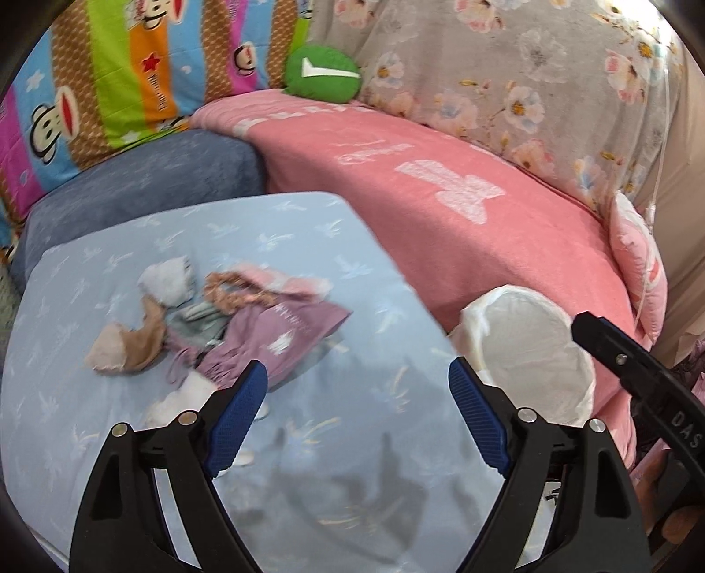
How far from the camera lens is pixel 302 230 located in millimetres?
395

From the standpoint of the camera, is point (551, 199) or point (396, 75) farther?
point (396, 75)

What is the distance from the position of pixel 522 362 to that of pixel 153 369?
56.8 cm

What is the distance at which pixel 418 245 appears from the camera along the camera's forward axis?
1.583 ft

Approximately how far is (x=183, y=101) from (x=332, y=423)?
1050mm

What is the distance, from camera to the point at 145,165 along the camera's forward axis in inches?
19.98

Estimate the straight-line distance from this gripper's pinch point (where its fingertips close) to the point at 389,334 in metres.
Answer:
0.17

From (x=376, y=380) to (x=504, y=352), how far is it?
327mm

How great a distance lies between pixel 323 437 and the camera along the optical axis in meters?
0.21

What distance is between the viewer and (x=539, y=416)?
2.61 inches

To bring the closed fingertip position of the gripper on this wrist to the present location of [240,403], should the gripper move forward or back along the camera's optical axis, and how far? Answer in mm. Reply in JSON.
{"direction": "back", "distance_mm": 45}

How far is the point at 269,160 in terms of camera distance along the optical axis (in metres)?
0.63

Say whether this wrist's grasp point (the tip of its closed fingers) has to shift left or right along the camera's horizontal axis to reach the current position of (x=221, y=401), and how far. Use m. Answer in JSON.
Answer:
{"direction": "left", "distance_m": 0.047}

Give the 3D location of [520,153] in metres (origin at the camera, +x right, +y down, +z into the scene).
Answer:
(0.601, -0.502, 0.787)

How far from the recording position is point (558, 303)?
0.37 meters

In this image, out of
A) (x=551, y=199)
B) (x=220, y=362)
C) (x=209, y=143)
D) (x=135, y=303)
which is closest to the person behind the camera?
(x=220, y=362)

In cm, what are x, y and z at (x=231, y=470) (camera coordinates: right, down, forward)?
(-10.5, 15.0, 16.7)

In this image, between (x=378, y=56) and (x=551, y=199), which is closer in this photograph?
(x=551, y=199)

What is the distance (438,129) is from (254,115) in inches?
28.09

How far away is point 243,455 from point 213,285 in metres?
0.16

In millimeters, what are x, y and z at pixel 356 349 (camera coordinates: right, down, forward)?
(-2, 64, 278)

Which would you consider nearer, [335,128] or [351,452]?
[351,452]

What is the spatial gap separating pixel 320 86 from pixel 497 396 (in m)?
1.25

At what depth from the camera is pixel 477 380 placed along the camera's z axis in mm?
93

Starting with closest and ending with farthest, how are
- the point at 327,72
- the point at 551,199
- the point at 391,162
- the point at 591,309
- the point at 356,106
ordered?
the point at 591,309
the point at 391,162
the point at 551,199
the point at 327,72
the point at 356,106

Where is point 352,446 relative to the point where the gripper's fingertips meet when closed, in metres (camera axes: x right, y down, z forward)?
(-0.005, 0.103, 0.076)

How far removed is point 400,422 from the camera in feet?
0.75
